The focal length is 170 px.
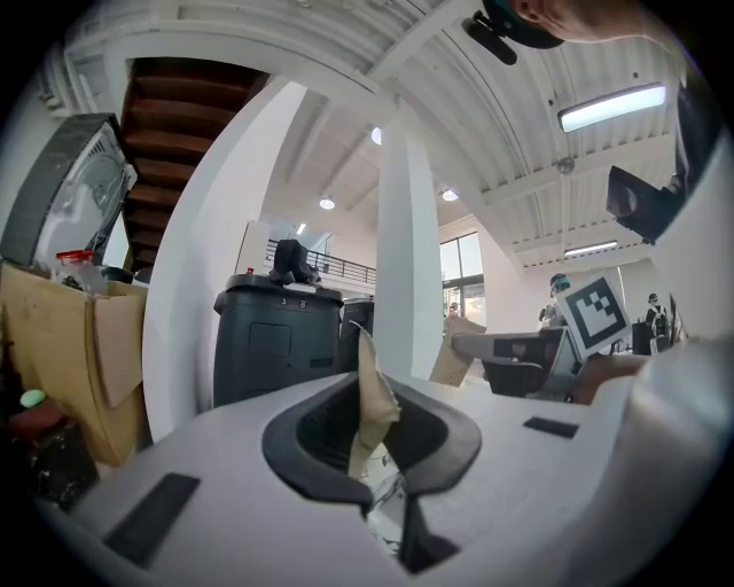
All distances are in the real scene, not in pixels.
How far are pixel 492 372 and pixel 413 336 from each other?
42.8 cm

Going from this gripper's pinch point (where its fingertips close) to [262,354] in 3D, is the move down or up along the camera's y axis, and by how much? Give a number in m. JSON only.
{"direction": "down", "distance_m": 0.179}

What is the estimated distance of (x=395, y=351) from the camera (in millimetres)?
645

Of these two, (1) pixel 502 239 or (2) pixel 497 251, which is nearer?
(1) pixel 502 239

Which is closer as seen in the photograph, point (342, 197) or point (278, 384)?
point (278, 384)

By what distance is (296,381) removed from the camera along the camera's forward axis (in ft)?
2.02

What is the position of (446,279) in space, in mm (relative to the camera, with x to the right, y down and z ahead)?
(3047, -468, 6165)

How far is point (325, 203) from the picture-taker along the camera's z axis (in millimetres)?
5401

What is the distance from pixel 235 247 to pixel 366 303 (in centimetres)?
122.4

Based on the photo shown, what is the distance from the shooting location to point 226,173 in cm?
51.5

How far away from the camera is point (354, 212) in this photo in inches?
246.76

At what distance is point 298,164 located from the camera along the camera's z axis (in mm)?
4545

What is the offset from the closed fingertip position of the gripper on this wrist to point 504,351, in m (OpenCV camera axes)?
(0.134, 0.008, 0.035)

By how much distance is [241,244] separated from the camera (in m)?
1.55

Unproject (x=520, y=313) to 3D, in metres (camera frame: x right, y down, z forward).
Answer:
(4.556, 0.653, 4.104)

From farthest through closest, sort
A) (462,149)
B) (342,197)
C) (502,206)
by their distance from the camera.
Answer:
(342,197), (502,206), (462,149)

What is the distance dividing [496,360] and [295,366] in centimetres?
67.0

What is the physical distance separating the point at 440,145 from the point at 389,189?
1112 millimetres

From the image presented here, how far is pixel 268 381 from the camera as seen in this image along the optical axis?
556mm

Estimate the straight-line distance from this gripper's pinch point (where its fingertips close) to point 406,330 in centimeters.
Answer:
53.5

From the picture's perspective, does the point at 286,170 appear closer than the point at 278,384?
No

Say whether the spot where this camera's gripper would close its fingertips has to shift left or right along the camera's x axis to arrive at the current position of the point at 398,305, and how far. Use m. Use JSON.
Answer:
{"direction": "right", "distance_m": 0.121}

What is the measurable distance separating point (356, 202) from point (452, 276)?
4498mm

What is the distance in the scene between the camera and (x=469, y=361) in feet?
0.65

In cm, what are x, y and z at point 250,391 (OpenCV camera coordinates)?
(-41.9, 36.5, 51.0)

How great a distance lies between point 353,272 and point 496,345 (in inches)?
249.70

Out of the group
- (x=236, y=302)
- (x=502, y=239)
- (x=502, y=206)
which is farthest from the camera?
(x=502, y=239)
